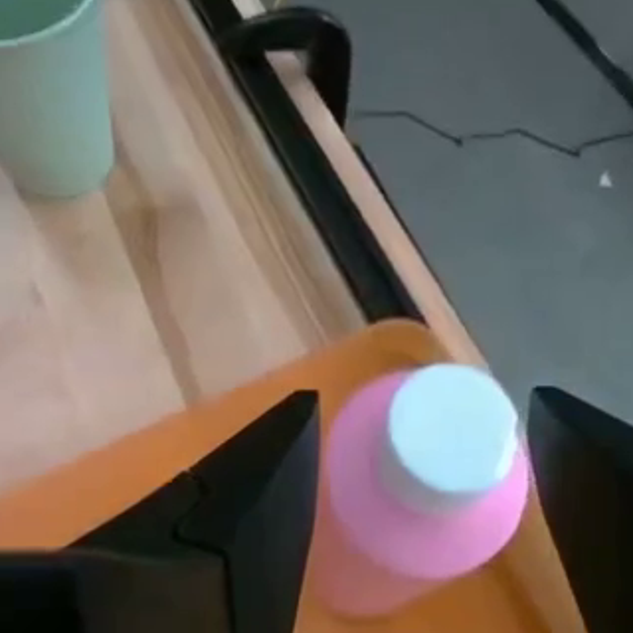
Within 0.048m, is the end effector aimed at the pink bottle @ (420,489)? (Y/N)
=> Y
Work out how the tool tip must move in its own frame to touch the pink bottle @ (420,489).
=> left: 0.002m, down: 0.023m and forward: 0.008m
